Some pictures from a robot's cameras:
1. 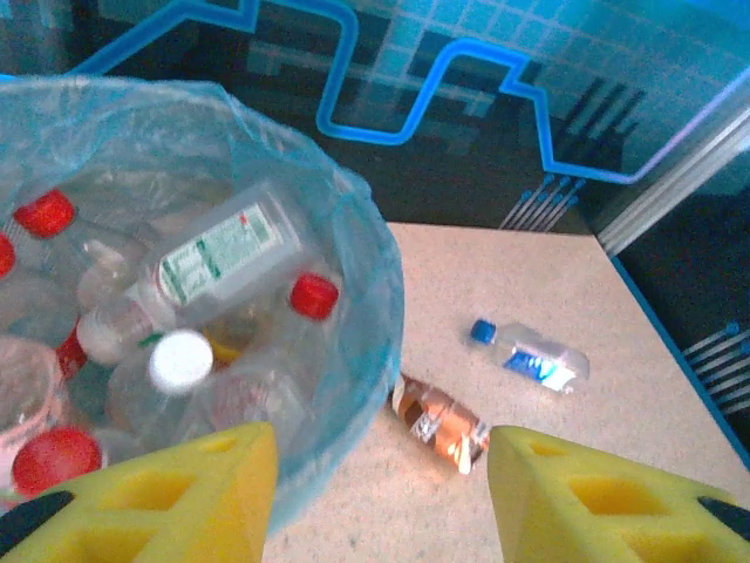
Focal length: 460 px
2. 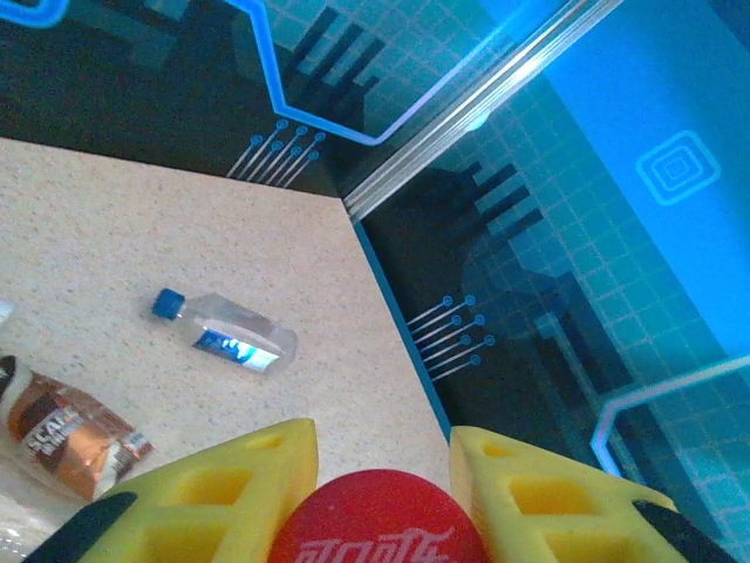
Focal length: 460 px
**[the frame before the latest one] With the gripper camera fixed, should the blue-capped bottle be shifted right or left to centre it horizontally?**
left

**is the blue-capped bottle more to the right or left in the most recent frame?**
left

